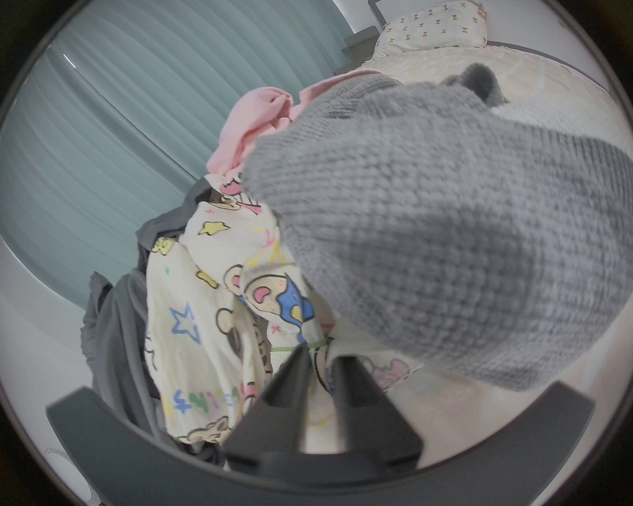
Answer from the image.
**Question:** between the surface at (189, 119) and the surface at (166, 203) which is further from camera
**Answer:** The more distant is the surface at (166, 203).

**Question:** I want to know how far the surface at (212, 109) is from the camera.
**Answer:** Roughly 735 millimeters.

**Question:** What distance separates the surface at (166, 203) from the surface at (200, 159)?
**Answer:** Close to 368 millimeters.

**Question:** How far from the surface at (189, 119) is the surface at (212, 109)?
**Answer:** Somewhere around 151 millimeters.

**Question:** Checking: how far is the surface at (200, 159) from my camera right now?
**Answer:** That's 864 millimeters.

